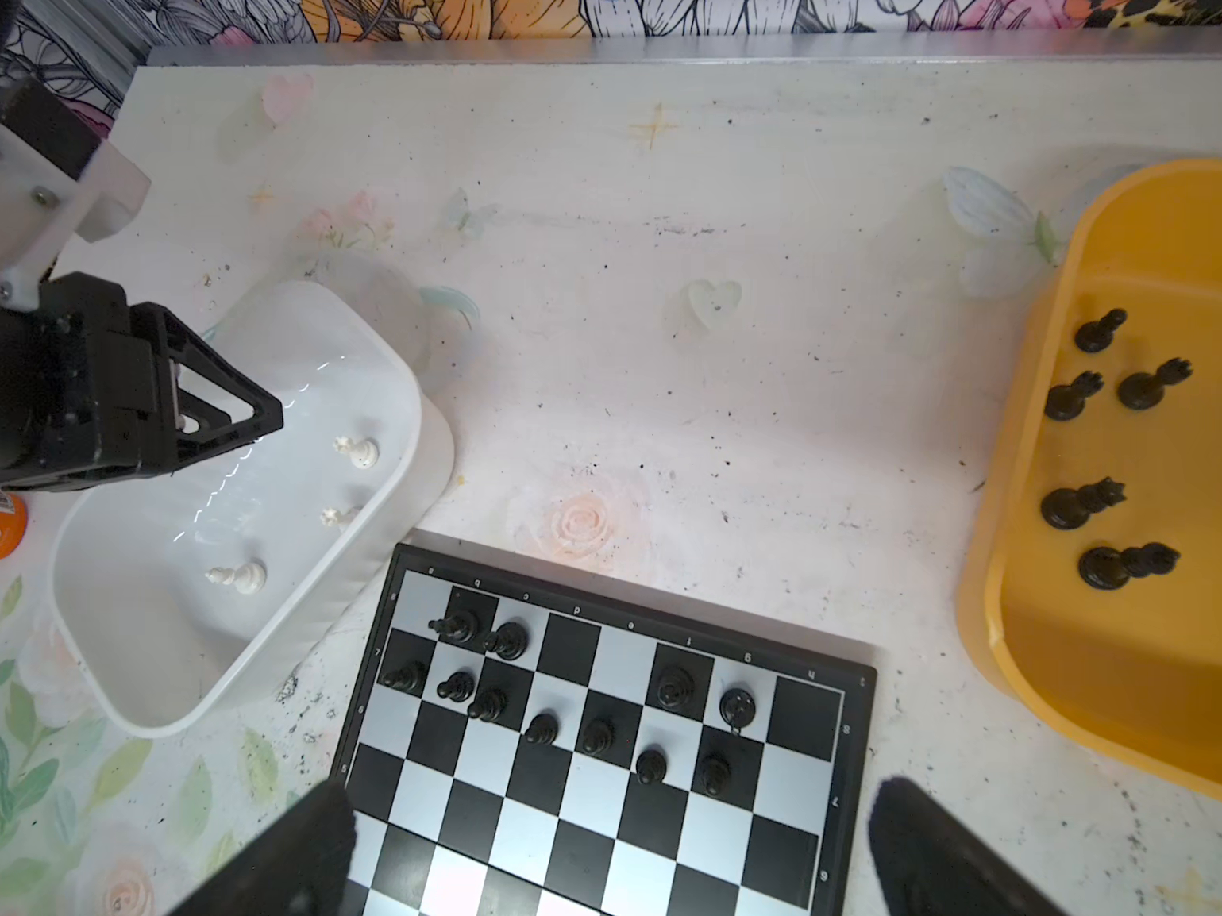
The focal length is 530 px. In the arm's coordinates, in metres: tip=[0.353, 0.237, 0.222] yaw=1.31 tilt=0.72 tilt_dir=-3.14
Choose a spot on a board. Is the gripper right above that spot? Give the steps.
Board: pixel (524, 848)
Spot straight below the gripper: (690, 691)
Gap right in the image ≈ -0.090 m
Gap up in the image ≈ -0.076 m
Image right, in the arm's axes = (cos(yaw), sin(yaw)) = (cos(1.31), sin(1.31)) = (0.258, 0.966)
Image up, in the arm's axes = (-sin(yaw), cos(yaw)) = (-0.966, 0.258)
Move = gap right × image right + gap up × image up = -0.090 × (0.258, 0.966) + (-0.076) × (-0.966, 0.258) = (0.050, -0.107) m
Goal = tip + move = (0.353, 0.237) + (0.050, -0.107) = (0.403, 0.130) m
Length of the move = √(0.050² + (-0.107)²) = 0.118 m
Lined up (within 0.02 m)? 0.118 ≥ 0.02, so no
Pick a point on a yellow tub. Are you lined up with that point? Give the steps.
Yellow tub: pixel (1217, 672)
Spot straight below the gripper: (690, 691)
Gap right in the image ≈ 0.245 m
Gap up in the image ≈ 0.010 m
Image right, in the arm's axes = (cos(yaw), sin(yaw)) = (cos(1.31), sin(1.31)) = (0.258, 0.966)
Image up, in the arm's axes = (-sin(yaw), cos(yaw)) = (-0.966, 0.258)
Move = gap right × image right + gap up × image up = 0.245 × (0.258, 0.966) + 0.010 × (-0.966, 0.258) = (0.054, 0.239) m
Goal = tip + move = (0.353, 0.237) + (0.054, 0.239) = (0.407, 0.476) m
Length of the move = √(0.054² + 0.239²) = 0.245 m
Lined up (within 0.02 m)? 0.245 ≥ 0.02, so no
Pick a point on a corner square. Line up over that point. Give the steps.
Corner square: pixel (804, 709)
Spot straight below the gripper: (690, 691)
Gap right in the image ≈ 0.057 m
Gap up in the image ≈ -0.008 m
Image right, in the arm's axes = (cos(yaw), sin(yaw)) = (cos(1.31), sin(1.31)) = (0.258, 0.966)
Image up, in the arm's axes = (-sin(yaw), cos(yaw)) = (-0.966, 0.258)
Move = gap right × image right + gap up × image up = 0.057 × (0.258, 0.966) + (-0.008) × (-0.966, 0.258) = (0.022, 0.053) m
Goal = tip + move = (0.353, 0.237) + (0.022, 0.053) = (0.375, 0.290) m
Length of the move = √(0.022² + 0.053²) = 0.057 m
Lined up to begin with (within 0.02 m)? 0.057 ≥ 0.02, so no
